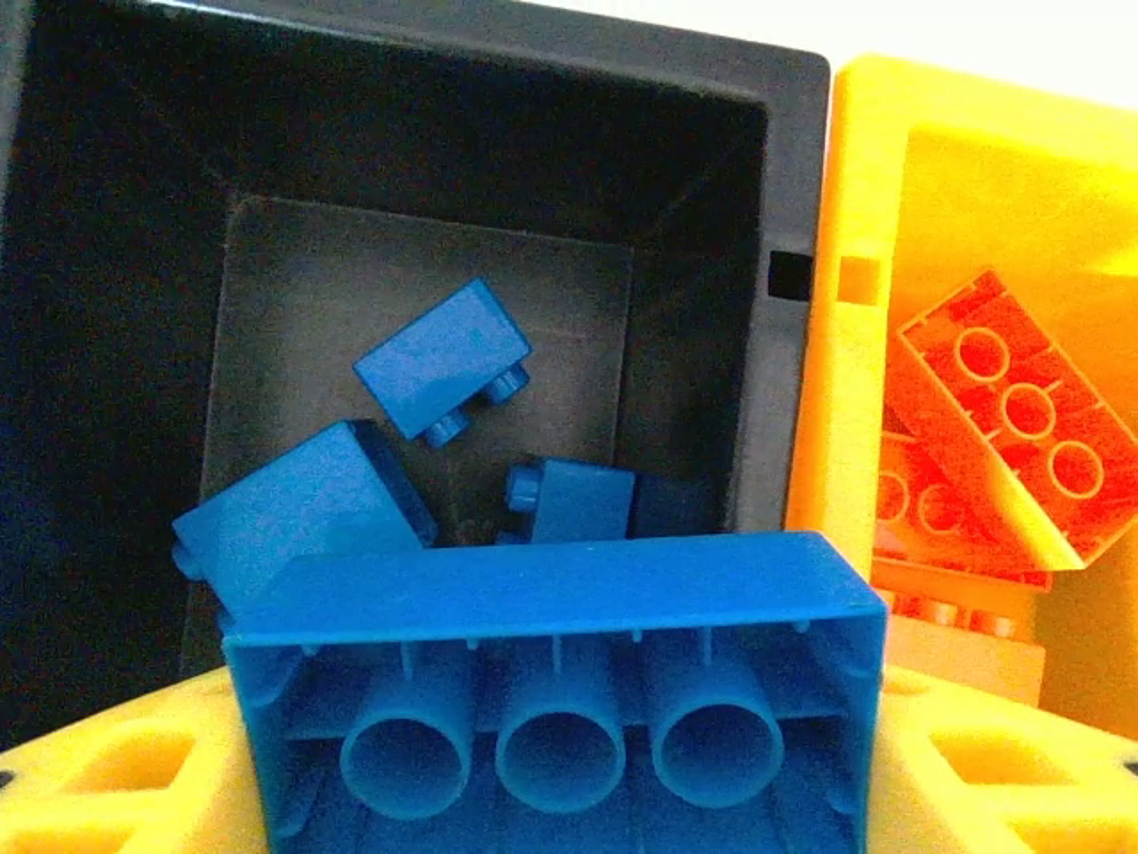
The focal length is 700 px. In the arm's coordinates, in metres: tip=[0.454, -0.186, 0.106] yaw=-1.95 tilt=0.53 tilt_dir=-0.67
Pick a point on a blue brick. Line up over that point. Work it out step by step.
Blue brick: pixel (560, 694)
Where the gripper would land: (564, 693)
Offset right in the image ≈ -0.005 m
Offset up in the image ≈ 0.009 m
Image right, in the arm's axes = (cos(yaw), sin(yaw)) = (cos(-1.95), sin(-1.95)) = (-0.370, -0.929)
Image up, in the arm's axes = (-sin(yaw), cos(yaw)) = (0.929, -0.370)
Move = offset right · image right + offset up · image up = -0.005 · (-0.370, -0.929) + 0.009 · (0.929, -0.370) = (0.010, 0.001) m
Target = tip + move = (0.454, -0.186) + (0.010, 0.001) = (0.464, -0.185) m
Length of the move = √(0.010² + 0.001²) = 0.010 m
Lined up already (within 0.02 m)? 0.010 < 0.02, so yes
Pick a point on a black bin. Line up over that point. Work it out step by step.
Black bin: pixel (783, 180)
Where the gripper would land: (564, 693)
Offset right in the image ≈ 0.033 m
Offset up in the image ≈ 0.072 m
Image right, in the arm's axes = (cos(yaw), sin(yaw)) = (cos(-1.95), sin(-1.95)) = (-0.370, -0.929)
Image up, in the arm's axes = (-sin(yaw), cos(yaw)) = (0.929, -0.370)
Move = offset right · image right + offset up · image up = 0.033 · (-0.370, -0.929) + 0.072 · (0.929, -0.370) = (0.055, -0.057) m
Target = tip + move = (0.454, -0.186) + (0.055, -0.057) = (0.509, -0.243) m
Length of the move = √(0.055² + (-0.057)²) = 0.079 m
Lined up already (within 0.02 m)? 0.079 ≥ 0.02, so no
